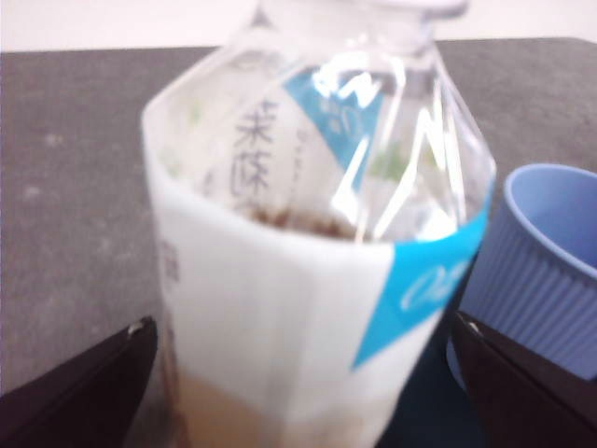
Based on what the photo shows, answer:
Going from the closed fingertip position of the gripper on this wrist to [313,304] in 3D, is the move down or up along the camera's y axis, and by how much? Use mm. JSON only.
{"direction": "up", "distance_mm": 17}

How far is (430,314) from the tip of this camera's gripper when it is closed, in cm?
3.6

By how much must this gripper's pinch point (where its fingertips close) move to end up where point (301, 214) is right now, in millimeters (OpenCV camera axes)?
(-3, -35, 84)

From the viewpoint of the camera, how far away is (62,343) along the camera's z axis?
224 millimetres

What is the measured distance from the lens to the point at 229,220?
0.079m

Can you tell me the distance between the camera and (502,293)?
0.186m

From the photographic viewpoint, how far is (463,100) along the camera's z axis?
1.792 ft

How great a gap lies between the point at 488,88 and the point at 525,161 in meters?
0.191

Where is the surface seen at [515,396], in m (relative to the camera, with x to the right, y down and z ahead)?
(0.044, 0.036, 0.090)

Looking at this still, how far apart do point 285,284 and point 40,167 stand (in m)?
0.343

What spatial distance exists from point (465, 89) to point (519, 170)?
436mm

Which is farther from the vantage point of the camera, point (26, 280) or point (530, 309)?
point (26, 280)

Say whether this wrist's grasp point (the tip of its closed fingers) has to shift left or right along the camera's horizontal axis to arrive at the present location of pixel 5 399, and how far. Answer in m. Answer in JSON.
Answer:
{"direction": "left", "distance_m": 0.058}

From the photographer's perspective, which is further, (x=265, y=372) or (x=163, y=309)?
(x=163, y=309)

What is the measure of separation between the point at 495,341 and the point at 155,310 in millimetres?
200

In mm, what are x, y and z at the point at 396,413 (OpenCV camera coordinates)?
(46, 96, 215)

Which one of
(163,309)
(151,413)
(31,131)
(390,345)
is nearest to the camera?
(390,345)

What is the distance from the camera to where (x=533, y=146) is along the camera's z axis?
0.478 metres

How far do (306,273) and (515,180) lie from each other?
16.3 cm

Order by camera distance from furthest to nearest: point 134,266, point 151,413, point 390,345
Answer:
point 134,266, point 151,413, point 390,345

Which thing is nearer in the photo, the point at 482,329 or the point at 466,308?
the point at 482,329

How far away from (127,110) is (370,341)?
1.328 feet

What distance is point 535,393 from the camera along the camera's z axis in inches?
3.26

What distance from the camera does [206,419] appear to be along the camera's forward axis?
0.090 m

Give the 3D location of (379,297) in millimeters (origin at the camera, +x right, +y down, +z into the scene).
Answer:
(15, 15, 88)

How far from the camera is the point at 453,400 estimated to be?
0.738 ft

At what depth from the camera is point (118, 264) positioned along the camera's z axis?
271mm
